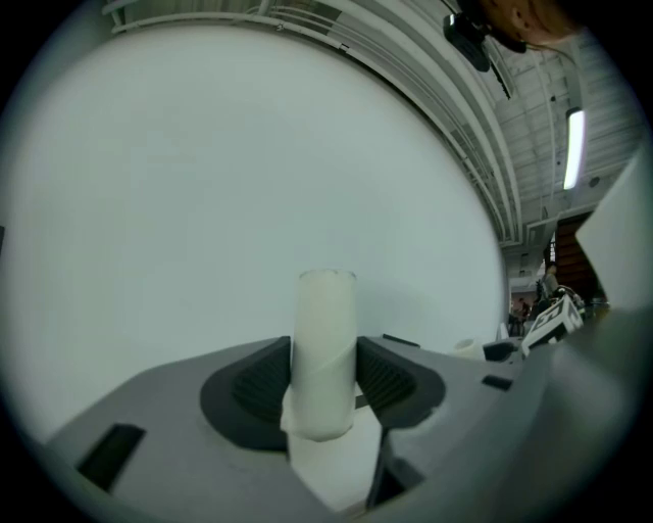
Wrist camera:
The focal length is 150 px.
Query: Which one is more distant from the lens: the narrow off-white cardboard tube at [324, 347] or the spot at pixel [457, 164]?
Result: The spot at pixel [457, 164], it's more distant.
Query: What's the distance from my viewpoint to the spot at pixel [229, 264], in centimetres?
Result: Its depth is about 19.8 centimetres.
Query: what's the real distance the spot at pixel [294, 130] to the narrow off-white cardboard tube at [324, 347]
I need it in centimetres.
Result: Roughly 40.4 centimetres in a straight line.
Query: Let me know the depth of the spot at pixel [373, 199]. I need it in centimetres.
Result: Depth: 34.9 centimetres.
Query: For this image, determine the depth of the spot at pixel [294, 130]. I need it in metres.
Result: I'd estimate 0.281 metres.
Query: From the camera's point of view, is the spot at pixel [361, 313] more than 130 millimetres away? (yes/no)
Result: Yes.
